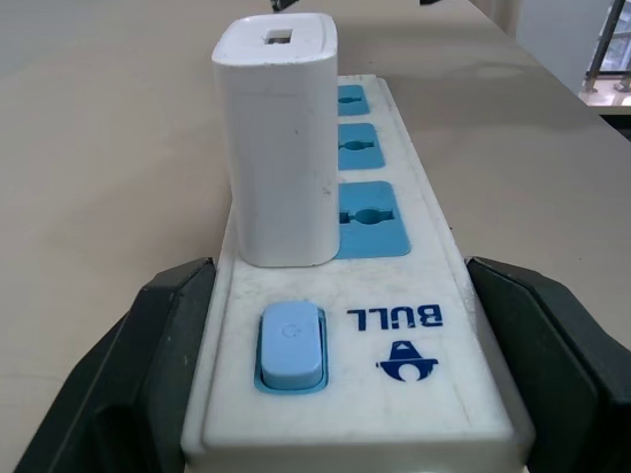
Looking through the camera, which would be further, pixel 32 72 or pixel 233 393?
pixel 32 72

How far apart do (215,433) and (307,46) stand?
0.070 meters

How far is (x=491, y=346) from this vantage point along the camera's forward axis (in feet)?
0.265

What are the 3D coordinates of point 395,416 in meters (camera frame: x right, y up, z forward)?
(0.012, -0.028, 0.071)

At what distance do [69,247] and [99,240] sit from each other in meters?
0.010

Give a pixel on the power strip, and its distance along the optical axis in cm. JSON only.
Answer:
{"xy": [387, 343], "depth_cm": 8.2}

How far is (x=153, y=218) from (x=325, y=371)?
117mm

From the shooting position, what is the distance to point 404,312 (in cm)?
8.7

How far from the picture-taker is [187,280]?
83mm

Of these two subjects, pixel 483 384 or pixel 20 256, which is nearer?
pixel 483 384

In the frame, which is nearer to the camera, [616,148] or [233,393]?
[233,393]

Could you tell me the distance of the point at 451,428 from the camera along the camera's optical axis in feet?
0.226

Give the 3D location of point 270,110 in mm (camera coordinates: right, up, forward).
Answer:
(-8, 23, 83)

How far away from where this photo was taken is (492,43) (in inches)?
14.04

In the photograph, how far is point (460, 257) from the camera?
101 millimetres

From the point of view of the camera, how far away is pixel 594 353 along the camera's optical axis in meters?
0.064

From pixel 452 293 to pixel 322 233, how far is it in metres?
0.029

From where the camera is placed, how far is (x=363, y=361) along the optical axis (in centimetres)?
7.9
